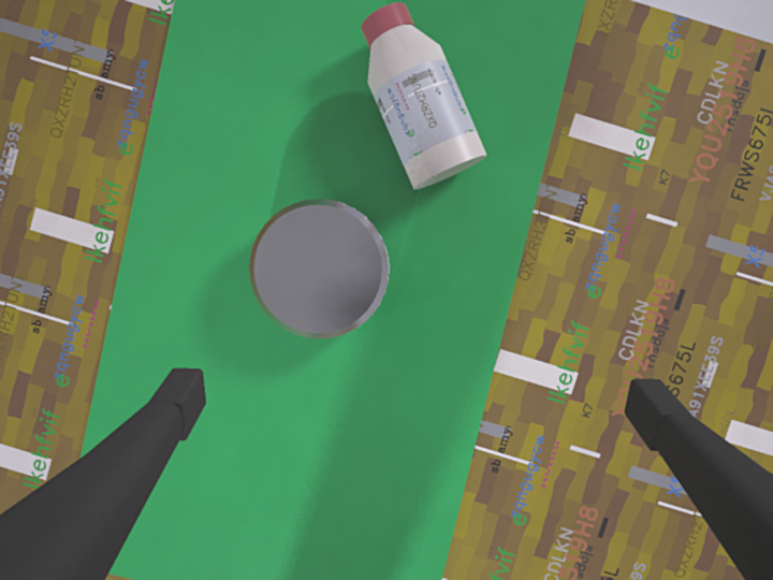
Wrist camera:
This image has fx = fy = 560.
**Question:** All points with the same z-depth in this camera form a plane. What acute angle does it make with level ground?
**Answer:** 3 degrees

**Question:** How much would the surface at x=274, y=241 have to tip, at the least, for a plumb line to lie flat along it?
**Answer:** 90 degrees

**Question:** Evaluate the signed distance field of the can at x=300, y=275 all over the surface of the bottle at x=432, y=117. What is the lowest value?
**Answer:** 0.033 m

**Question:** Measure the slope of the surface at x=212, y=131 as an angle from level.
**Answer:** 0 degrees

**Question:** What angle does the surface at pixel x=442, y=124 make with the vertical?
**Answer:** 81 degrees

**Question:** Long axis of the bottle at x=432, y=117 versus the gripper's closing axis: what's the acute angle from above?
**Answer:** 65 degrees

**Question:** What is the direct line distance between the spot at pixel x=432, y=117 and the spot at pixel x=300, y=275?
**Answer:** 0.120 m

